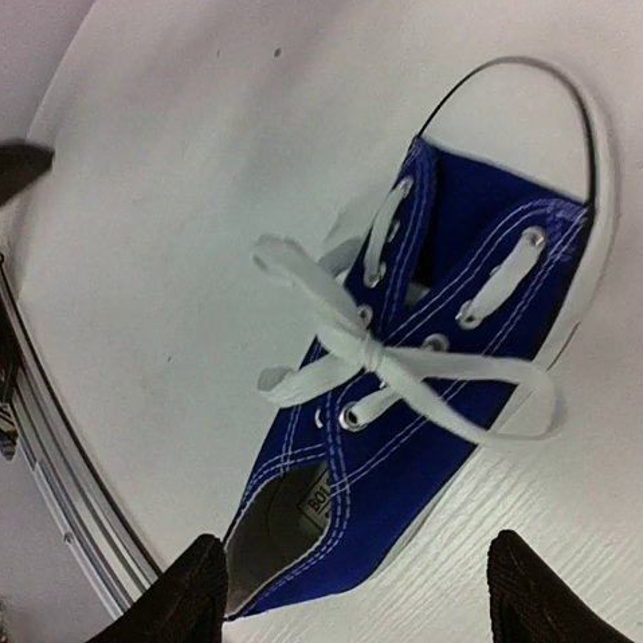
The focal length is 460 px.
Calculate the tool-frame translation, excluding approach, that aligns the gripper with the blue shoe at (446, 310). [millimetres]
right 26 mm, up 26 mm
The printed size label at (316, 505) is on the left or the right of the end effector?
left
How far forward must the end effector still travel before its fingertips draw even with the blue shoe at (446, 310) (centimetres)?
7.0 cm
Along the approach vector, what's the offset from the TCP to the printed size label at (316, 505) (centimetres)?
4.7 cm
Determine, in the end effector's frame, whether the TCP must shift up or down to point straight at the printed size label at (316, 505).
down
